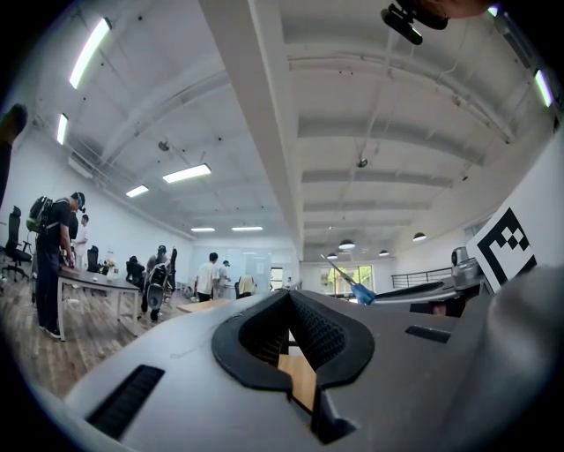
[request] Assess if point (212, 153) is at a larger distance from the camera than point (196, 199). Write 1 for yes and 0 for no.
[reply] 0
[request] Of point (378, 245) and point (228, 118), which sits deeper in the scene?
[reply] Looks like point (378, 245).
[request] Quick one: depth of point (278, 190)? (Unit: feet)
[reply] Depth: 5 ft.
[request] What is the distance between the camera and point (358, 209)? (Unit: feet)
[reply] 15 ft, roughly.
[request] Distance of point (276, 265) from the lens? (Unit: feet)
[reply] Maybe 19 ft.
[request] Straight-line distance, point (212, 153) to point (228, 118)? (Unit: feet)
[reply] roughly 3 ft
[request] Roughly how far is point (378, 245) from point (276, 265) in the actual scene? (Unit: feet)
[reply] Roughly 18 ft.
